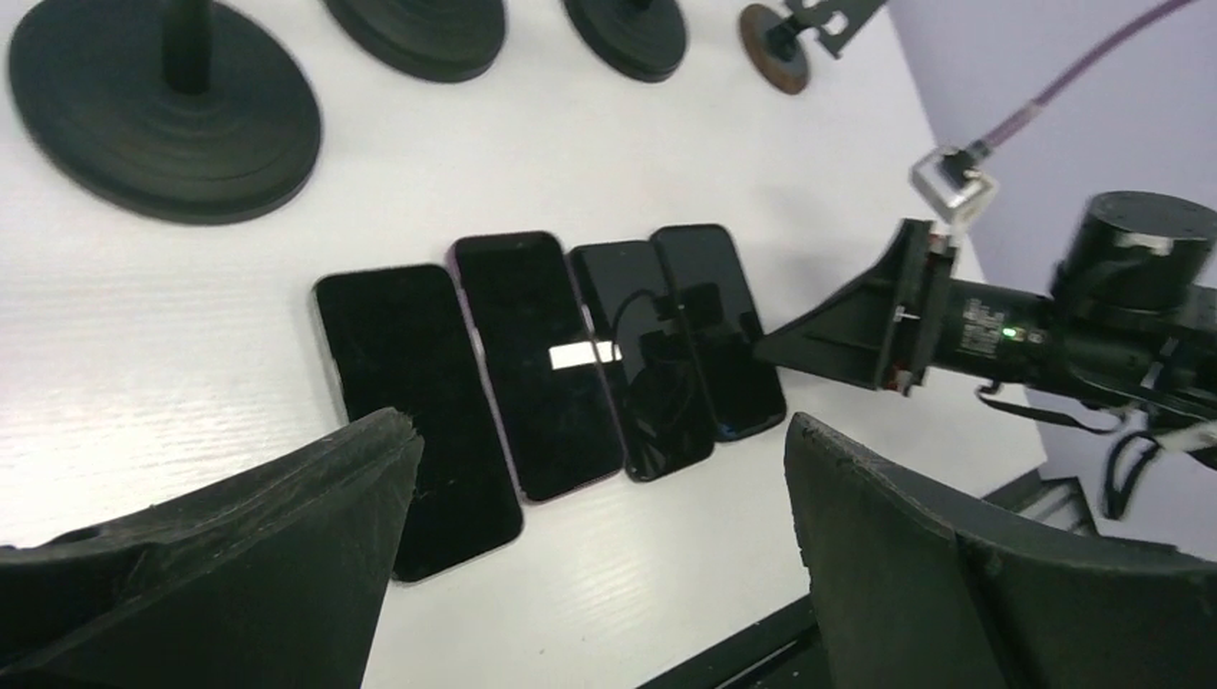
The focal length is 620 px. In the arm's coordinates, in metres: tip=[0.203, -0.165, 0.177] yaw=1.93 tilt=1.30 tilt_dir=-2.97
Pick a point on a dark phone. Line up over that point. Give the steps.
Dark phone: at (564, 438)
Where the gripper would land: (395, 495)
Offset right in the image ≈ 0.083 m
Offset up in the image ≈ 0.037 m
Image right, in the arm's axes = (cos(yaw), sin(yaw)) = (cos(1.93), sin(1.93)) = (-0.352, 0.936)
Image up, in the arm's axes = (-sin(yaw), cos(yaw)) = (-0.936, -0.352)
Move = offset right * image right + offset up * image up = 0.083 * (-0.352, 0.936) + 0.037 * (-0.936, -0.352) = (-0.064, 0.065) m
Goal = tip + move = (0.203, -0.165) + (-0.064, 0.065) = (0.139, -0.100) m
Length of the move = sqrt((-0.064)^2 + 0.065^2) = 0.091 m
Already lined up (within 0.02 m)? 0.091 >= 0.02, so no
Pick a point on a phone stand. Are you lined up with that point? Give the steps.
Phone stand: at (432, 36)
Where the gripper would land: (395, 495)
Offset right in the image ≈ -0.019 m (as if seen from straight overhead; perspective puts the point's pixel right of the landing spot)
Offset up in the image ≈ 0.253 m
Image right, in the arm's axes = (cos(yaw), sin(yaw)) = (cos(1.93), sin(1.93)) = (-0.352, 0.936)
Image up, in the arm's axes = (-sin(yaw), cos(yaw)) = (-0.936, -0.352)
Move = offset right * image right + offset up * image up = -0.019 * (-0.352, 0.936) + 0.253 * (-0.936, -0.352) = (-0.230, -0.107) m
Goal = tip + move = (0.203, -0.165) + (-0.230, -0.107) = (-0.027, -0.272) m
Length of the move = sqrt((-0.230)^2 + (-0.107)^2) = 0.254 m
Lined up (within 0.02 m)? 0.254 >= 0.02, so no
